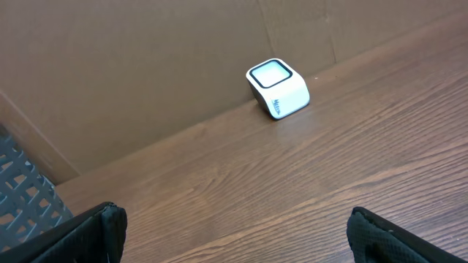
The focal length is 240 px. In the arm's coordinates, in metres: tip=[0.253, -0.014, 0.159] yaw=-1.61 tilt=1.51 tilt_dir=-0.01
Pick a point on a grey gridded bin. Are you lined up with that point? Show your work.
Grey gridded bin: pixel (34, 211)
Spot straight below the gripper: below the image
Offset right in the image ≈ -0.274 m
Offset up in the image ≈ 0.128 m
Image right, in the arm's axes = (cos(yaw), sin(yaw)) = (cos(-1.61), sin(-1.61)) = (-0.039, -0.999)
Image up, in the arm's axes = (-sin(yaw), cos(yaw)) = (0.999, -0.039)
Move = offset right × image right + offset up × image up = -0.274 × (-0.039, -0.999) + 0.128 × (0.999, -0.039) = (0.139, 0.269) m
Target = tip + move = (0.253, -0.014) + (0.139, 0.269) = (0.392, 0.255) m
Distance to move = √(0.139² + 0.269²) = 0.303 m
Lined up (within 0.02 m)? 0.303 ≥ 0.02, so no
